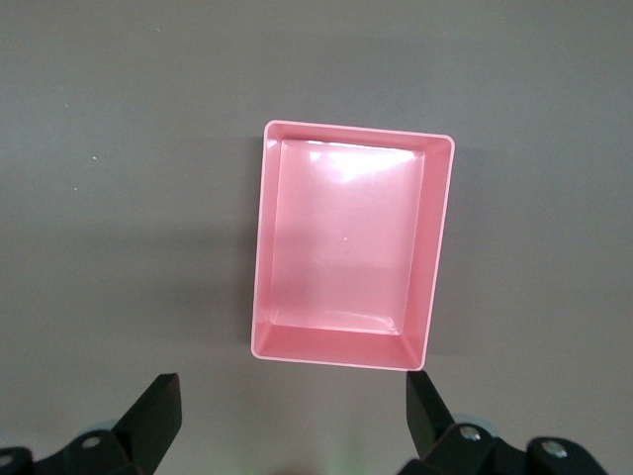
Q: Give the along-axis distance from the fingertip plane to the empty pink bin at (336, 350). Use m.
A: approx. 0.383 m
Q: how far left or right do the fingers have to go to be in line with the empty pink bin at (336, 350)
Use m.
A: right by 0.041 m
